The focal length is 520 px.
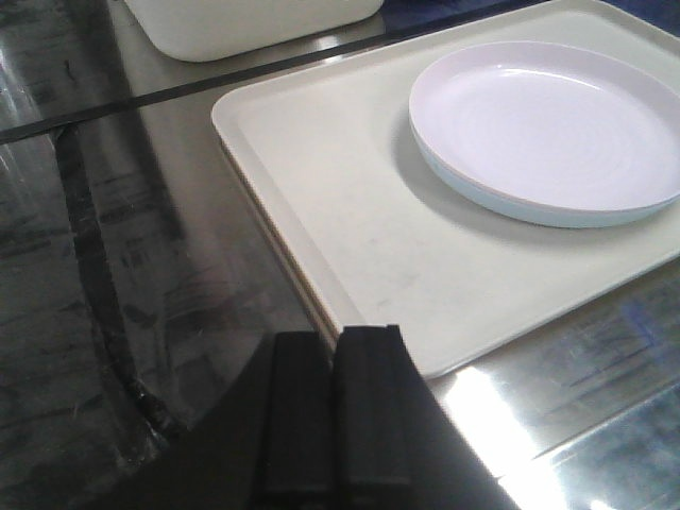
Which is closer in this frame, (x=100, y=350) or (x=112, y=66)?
(x=100, y=350)

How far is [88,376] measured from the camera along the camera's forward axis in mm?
251

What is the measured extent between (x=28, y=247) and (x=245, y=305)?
14.0cm

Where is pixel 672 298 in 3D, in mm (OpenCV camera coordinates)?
(179, 34, 274)

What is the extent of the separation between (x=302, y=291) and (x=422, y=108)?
163mm

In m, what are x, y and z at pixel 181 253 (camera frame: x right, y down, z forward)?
(-0.085, 0.012, 0.303)

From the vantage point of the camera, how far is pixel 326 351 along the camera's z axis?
26.2 cm

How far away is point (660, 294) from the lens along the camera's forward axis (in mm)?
276

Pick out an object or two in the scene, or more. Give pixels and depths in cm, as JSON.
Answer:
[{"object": "plate", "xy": [547, 128], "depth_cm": 36.0}]

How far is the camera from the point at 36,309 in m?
0.28

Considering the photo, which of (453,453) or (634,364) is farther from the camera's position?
(634,364)

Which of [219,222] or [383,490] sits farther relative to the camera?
[219,222]

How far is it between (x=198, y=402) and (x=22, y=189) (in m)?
0.20

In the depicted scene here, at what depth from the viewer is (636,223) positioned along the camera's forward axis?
0.31 meters

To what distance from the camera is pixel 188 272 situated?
0.29 meters

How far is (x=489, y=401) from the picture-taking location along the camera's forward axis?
239 millimetres

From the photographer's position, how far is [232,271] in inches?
11.53

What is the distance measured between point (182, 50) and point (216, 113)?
0.285 ft
